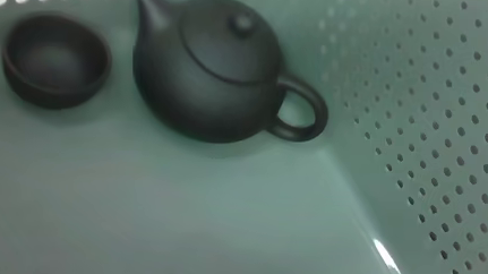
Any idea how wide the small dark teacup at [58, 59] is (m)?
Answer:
0.049 m.
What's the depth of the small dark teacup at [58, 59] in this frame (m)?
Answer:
0.322 m.
